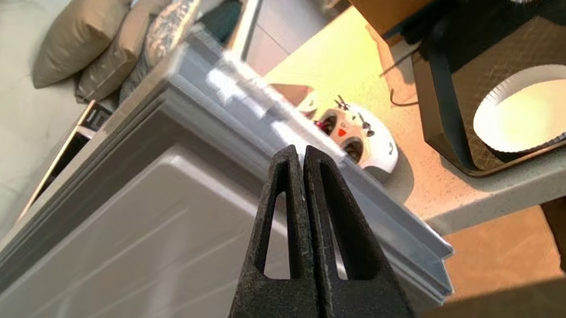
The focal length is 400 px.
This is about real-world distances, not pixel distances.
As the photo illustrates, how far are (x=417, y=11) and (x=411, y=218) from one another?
1.347ft

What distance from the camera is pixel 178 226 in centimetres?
34.9

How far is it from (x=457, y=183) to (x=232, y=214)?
27.5cm

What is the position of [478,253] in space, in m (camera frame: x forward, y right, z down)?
(1.292, 0.624, 0.302)

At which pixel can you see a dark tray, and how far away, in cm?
(549,72), 45.8 cm

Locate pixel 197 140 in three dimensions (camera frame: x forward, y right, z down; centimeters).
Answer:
(28.5, -6.2, -1.3)

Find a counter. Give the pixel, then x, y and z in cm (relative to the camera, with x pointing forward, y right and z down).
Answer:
(462, 189), at (45.1, 20.0, 3.4)

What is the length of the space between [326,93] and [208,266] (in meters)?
0.506

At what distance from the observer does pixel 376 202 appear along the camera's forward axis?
1.278 feet

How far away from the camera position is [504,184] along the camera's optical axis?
1.372 ft

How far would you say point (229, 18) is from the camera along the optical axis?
1.584 m

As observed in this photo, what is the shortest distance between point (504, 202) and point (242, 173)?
0.290 m

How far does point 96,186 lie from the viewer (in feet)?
1.078

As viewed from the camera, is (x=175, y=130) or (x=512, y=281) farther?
(x=512, y=281)

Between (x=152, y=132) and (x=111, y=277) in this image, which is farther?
(x=111, y=277)

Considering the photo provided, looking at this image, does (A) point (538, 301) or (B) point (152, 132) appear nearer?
(B) point (152, 132)

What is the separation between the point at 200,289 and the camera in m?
0.433

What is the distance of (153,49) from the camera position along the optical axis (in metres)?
1.379

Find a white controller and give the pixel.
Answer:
[358,136]

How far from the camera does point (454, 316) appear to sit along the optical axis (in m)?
1.228
